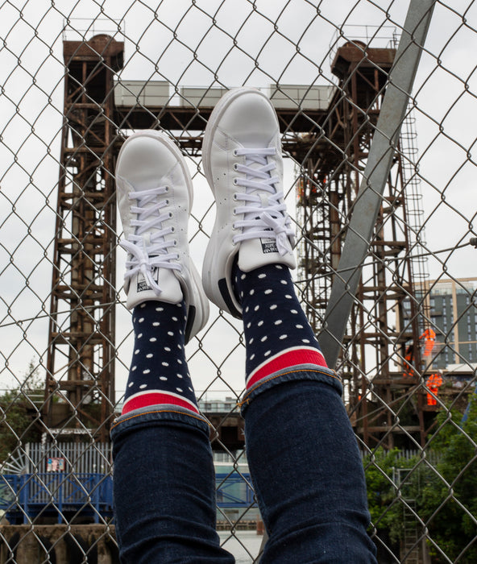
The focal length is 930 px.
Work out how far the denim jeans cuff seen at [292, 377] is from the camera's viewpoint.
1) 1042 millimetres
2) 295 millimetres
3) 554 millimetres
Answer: 1)
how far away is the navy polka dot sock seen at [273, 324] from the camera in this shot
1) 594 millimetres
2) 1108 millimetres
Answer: 2)
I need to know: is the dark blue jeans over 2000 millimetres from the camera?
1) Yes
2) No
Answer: 2)
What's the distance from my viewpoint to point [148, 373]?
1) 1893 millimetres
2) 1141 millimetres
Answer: 2)
